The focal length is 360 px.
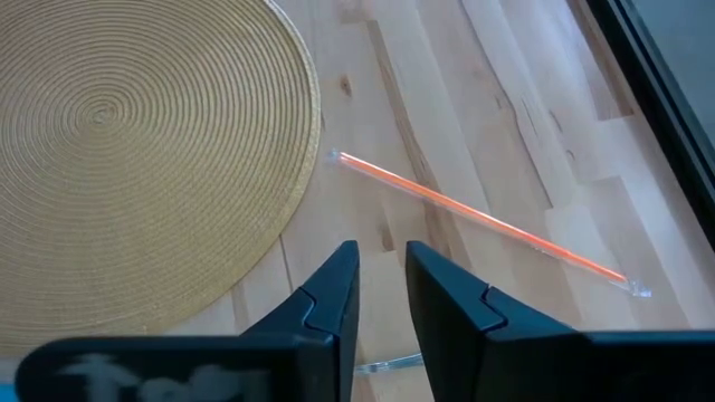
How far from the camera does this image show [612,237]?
307 mm

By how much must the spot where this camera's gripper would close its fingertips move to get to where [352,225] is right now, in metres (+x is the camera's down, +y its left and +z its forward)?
(0.003, 0.013, 0.185)

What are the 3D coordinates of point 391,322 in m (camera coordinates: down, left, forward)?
(0.093, -0.027, 0.275)

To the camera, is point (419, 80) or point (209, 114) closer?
point (209, 114)

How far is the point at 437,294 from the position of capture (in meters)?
0.09

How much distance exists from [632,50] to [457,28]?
0.17m

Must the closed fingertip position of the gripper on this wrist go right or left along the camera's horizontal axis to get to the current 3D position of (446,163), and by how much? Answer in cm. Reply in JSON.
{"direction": "right", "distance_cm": 6.8}

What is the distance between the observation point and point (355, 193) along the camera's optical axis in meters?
0.30

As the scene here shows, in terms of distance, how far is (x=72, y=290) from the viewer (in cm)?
26.2

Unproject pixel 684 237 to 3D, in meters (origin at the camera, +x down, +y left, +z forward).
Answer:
(0.033, -0.285, 0.312)

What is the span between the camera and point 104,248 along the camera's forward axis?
0.893 feet

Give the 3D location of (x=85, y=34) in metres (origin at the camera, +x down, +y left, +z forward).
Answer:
(-0.148, 0.242, 0.323)

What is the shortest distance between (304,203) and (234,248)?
64 mm

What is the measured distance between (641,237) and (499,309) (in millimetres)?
327

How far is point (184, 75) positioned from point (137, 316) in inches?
7.97

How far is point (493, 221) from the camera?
30.3 centimetres

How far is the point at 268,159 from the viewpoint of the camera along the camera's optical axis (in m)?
0.30

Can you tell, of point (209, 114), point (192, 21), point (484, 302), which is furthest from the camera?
point (192, 21)

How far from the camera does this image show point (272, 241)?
0.28 meters

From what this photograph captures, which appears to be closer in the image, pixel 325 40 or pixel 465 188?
pixel 465 188

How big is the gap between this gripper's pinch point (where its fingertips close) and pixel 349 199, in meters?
0.19

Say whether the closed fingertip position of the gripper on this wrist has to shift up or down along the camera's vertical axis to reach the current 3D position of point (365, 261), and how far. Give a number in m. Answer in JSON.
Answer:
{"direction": "down", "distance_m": 0.031}

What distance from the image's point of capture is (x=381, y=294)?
280mm

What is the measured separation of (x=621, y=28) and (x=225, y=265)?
429 mm

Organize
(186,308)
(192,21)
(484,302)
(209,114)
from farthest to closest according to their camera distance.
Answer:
(192,21) > (209,114) > (186,308) > (484,302)

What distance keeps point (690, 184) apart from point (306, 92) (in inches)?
13.87
